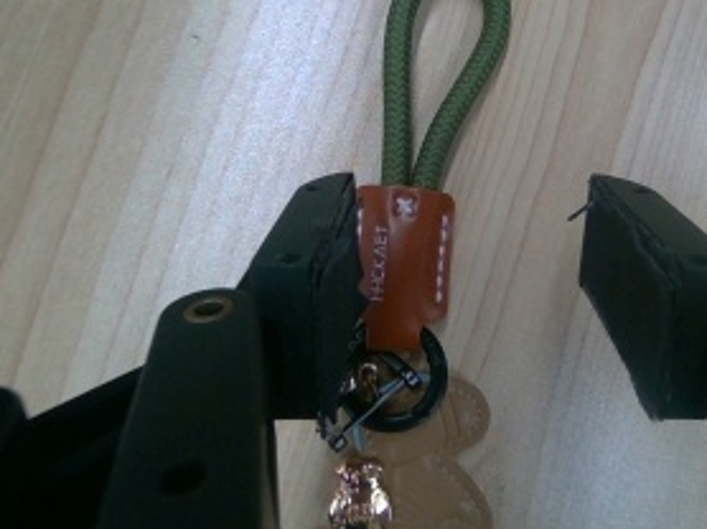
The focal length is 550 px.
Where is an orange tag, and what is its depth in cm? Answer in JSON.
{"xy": [405, 214], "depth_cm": 13.3}
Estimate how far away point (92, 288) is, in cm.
13.6
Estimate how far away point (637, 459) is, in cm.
14.9
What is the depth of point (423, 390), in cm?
13.8
